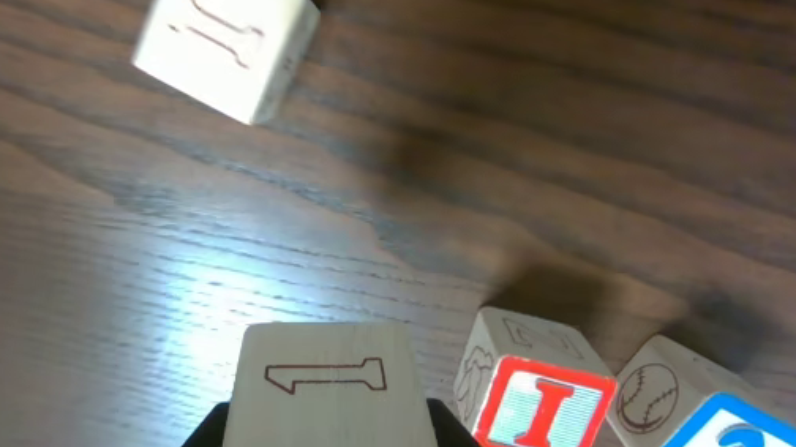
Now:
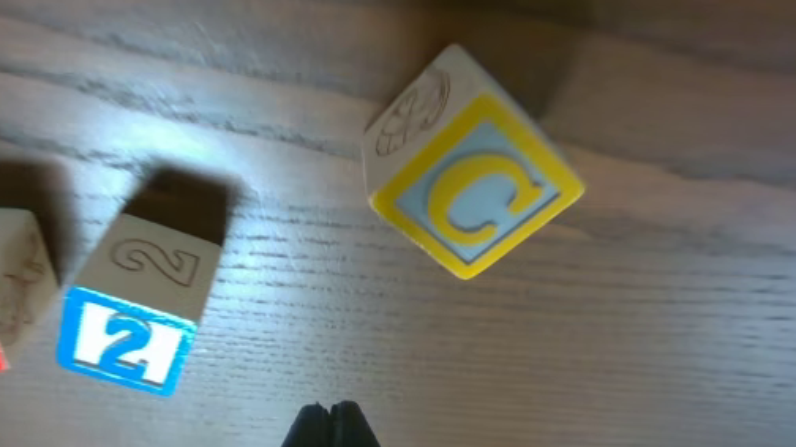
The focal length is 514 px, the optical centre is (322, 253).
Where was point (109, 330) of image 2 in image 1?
[723, 441]
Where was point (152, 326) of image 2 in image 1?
[769, 441]
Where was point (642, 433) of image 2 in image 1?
out of view
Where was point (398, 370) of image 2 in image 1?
out of view
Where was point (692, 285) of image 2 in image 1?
out of view
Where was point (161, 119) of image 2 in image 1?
[741, 261]
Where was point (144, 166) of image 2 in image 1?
[702, 295]
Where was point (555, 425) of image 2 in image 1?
out of view
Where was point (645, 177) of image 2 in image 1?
out of view
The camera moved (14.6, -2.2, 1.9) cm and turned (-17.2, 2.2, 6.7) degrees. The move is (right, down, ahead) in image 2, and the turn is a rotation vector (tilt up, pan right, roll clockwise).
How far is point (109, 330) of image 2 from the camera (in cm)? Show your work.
Same point in image 1: (723, 441)
Lens distortion: small
Without the rotation = (723, 441) rotated by (17.2, -2.2, -6.7) degrees = (684, 234)
Disparity in x = 684 - 109 = 575 px
Pixels from centre = 684 - 322 = 362 px
Depth = (focal length * move right - pixels from centre * move ahead) / disparity = (514 * 14.6 - 362 * 1.9) / 575 = (7504.4 - 687.8) / 575 = 6816.6 / 575 = 11.9 cm
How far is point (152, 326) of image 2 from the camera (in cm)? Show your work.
Same point in image 1: (769, 441)
Lens distortion: small
Without the rotation = (769, 441) rotated by (17.2, -2.2, -6.7) degrees = (725, 229)
Disparity in x = 725 - 152 = 573 px
Pixels from centre = 725 - 322 = 403 px
Depth = (focal length * move right - pixels from centre * move ahead) / disparity = (514 * 14.6 - 403 * 1.9) / 573 = (7504.4 - 765.7) / 573 = 6738.7 / 573 = 11.8 cm
